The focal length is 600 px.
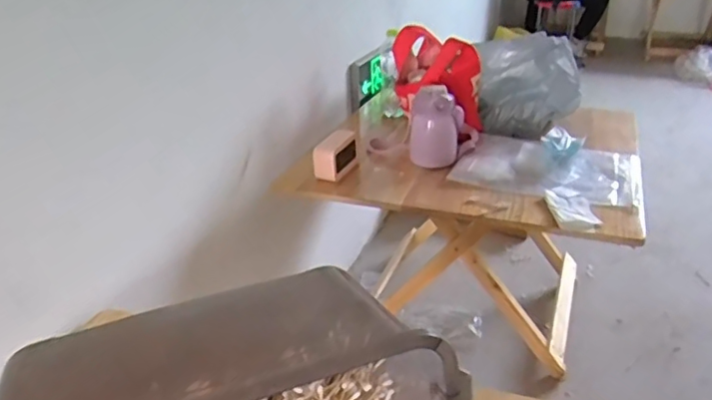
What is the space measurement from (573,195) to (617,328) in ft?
2.223

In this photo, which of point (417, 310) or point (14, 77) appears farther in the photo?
point (417, 310)

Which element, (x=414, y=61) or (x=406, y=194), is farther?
(x=414, y=61)

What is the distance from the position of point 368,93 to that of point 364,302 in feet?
4.604

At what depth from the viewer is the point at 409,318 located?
1768mm

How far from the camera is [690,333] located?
1677 mm

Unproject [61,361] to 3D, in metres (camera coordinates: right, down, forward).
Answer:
(-0.235, 0.131, 0.518)

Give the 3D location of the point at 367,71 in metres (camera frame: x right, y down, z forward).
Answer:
(0.042, -0.390, 1.870)

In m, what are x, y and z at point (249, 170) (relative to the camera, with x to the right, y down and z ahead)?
(-0.237, -0.067, 1.420)

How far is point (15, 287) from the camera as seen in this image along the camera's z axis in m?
1.124

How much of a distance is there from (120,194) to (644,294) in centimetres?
159.3

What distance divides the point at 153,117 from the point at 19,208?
32.0 cm

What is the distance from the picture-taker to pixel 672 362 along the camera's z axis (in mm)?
1609

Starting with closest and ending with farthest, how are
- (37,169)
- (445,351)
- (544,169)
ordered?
(445,351) → (37,169) → (544,169)

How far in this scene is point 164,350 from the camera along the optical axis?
0.559m

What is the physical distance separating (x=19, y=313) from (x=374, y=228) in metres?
1.128

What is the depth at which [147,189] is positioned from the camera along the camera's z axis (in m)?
1.311

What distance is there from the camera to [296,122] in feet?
5.012

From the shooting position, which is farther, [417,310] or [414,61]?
[417,310]

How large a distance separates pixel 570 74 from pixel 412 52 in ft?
1.435

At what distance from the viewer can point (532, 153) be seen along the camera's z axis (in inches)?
55.96

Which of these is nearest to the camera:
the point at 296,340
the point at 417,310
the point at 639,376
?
the point at 296,340

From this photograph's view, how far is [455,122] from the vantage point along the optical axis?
1.407 meters
